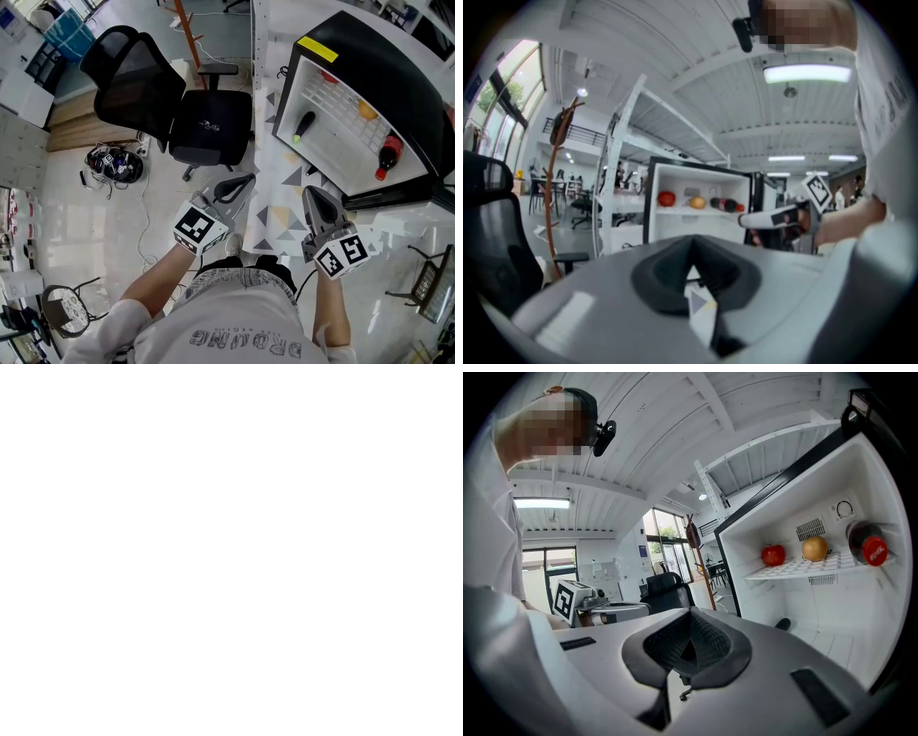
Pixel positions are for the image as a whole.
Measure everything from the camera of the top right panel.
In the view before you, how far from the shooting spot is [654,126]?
1.11 meters

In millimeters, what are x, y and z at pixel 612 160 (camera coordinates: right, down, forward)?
(-433, -115, 505)

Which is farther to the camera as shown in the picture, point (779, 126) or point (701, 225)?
point (779, 126)

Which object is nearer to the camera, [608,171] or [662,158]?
[662,158]

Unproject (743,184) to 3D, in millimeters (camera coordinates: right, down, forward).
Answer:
(231, 11, 445)

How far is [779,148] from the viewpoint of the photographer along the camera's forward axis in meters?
2.73

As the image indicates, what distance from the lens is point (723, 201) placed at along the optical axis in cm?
45.8

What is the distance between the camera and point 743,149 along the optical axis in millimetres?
3645

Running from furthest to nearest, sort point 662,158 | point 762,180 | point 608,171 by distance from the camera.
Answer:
point 608,171
point 762,180
point 662,158

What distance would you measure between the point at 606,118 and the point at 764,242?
6501 mm

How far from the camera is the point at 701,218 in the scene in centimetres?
57.2

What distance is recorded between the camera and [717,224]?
59.5cm

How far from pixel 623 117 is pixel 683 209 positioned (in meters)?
0.64

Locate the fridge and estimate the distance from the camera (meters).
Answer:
(649, 206), 0.314 meters

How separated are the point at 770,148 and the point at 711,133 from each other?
236.9 centimetres

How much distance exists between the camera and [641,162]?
1.23 meters

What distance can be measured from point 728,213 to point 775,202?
48.4cm

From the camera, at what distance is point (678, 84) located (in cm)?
129.4
